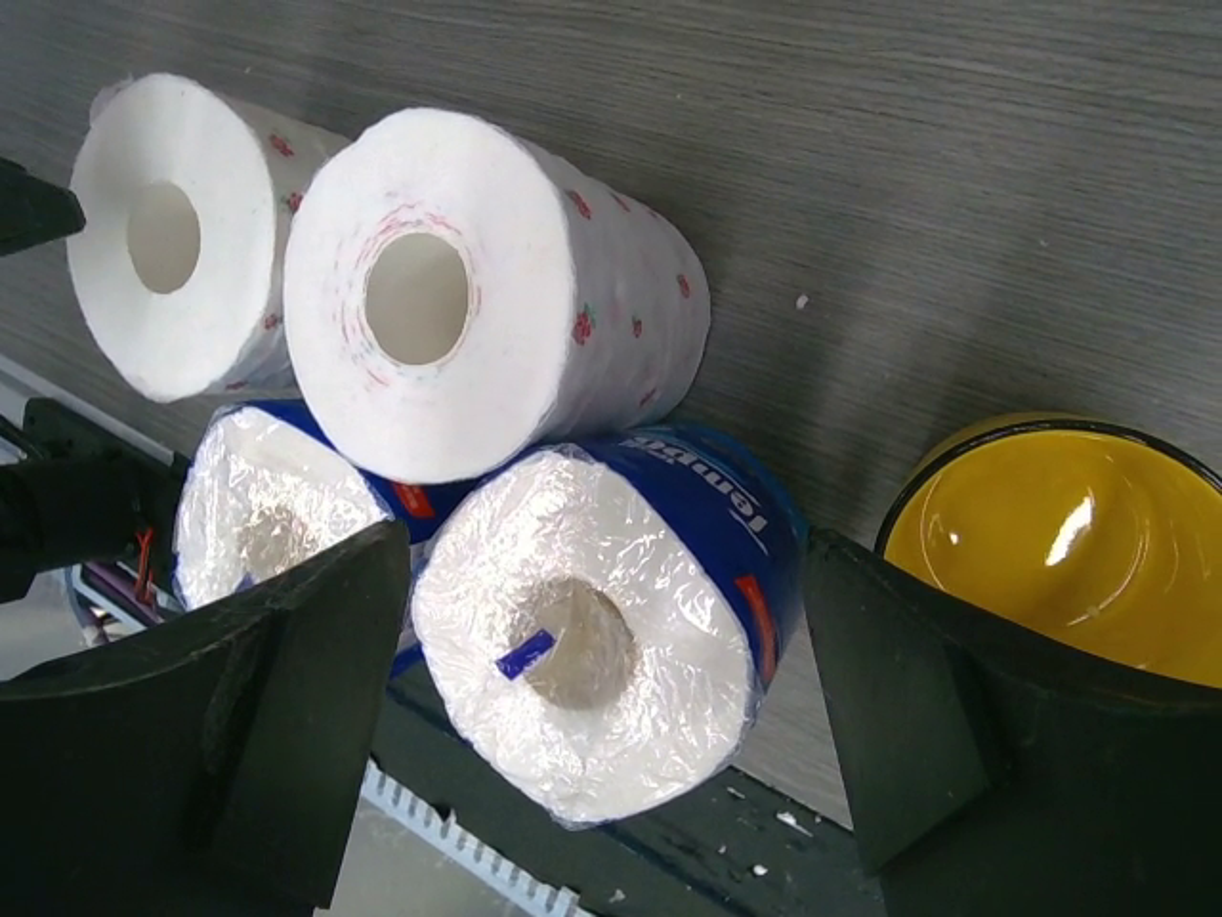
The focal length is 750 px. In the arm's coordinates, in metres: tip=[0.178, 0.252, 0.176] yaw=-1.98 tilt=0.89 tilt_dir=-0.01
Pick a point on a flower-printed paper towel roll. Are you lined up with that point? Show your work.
Flower-printed paper towel roll: pixel (485, 304)
Where the gripper would land, going straight down: (707, 505)
Error right in the image ≈ -0.057 m
Error up in the image ≈ 0.055 m
Image right, in the arm's axes = (cos(yaw), sin(yaw)) = (cos(-1.98), sin(-1.98)) = (-0.398, -0.917)
Image up, in the arm's axes = (-sin(yaw), cos(yaw)) = (0.917, -0.398)
Move = error right × image right + error up × image up = -0.057 × (-0.398, -0.917) + 0.055 × (0.917, -0.398) = (0.073, 0.030) m
Target = tip + move = (0.178, 0.252) + (0.073, 0.030) = (0.251, 0.282) m
Length of the move = √(0.073² + 0.030²) = 0.079 m
Lined up (within 0.02 m)? 0.079 ≥ 0.02, so no
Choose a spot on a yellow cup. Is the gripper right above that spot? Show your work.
Yellow cup: pixel (1075, 526)
Where the gripper would land, going straight down: (707, 505)
Error right in the image ≈ 0.100 m
Error up in the image ≈ -0.012 m
Image right, in the arm's axes = (cos(yaw), sin(yaw)) = (cos(-1.98), sin(-1.98)) = (-0.398, -0.917)
Image up, in the arm's axes = (-sin(yaw), cos(yaw)) = (0.917, -0.398)
Move = error right × image right + error up × image up = 0.100 × (-0.398, -0.917) + (-0.012) × (0.917, -0.398) = (-0.051, -0.087) m
Target = tip + move = (0.178, 0.252) + (-0.051, -0.087) = (0.127, 0.165) m
Length of the move = √((-0.051)² + (-0.087)²) = 0.101 m
Lined up (within 0.02 m)? 0.101 ≥ 0.02, so no
